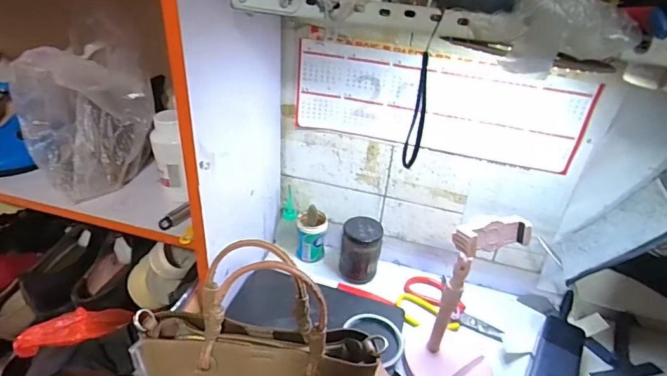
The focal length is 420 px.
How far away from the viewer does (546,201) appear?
2.087 ft

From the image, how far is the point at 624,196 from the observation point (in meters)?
0.563

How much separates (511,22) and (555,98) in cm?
27.7

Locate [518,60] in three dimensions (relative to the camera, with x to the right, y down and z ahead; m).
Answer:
(0.141, -0.097, 0.320)

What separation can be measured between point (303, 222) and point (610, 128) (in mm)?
458

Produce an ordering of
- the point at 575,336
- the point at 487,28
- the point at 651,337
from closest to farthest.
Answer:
the point at 487,28, the point at 575,336, the point at 651,337

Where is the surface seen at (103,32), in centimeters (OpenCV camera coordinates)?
(-32.5, -21.9, 59.2)

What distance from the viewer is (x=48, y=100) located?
58.8 cm

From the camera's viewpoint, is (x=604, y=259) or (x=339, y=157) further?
(x=339, y=157)

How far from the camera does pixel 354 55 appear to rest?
61.9 centimetres

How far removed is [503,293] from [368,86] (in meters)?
0.411

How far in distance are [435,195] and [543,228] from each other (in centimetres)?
17.4

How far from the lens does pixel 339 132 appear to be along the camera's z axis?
0.684 meters

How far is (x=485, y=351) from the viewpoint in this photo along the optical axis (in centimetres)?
59.4

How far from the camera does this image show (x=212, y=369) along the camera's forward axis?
387mm

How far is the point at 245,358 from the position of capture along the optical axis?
1.268 ft

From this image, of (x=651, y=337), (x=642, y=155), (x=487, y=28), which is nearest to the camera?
(x=487, y=28)

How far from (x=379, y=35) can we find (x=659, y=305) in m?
0.576

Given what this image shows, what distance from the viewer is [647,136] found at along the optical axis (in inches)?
20.37

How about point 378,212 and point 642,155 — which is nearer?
point 642,155

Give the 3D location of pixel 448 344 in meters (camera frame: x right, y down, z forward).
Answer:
(0.163, 0.221, 0.594)

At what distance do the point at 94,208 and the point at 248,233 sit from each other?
219mm

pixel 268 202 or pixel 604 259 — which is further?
pixel 268 202
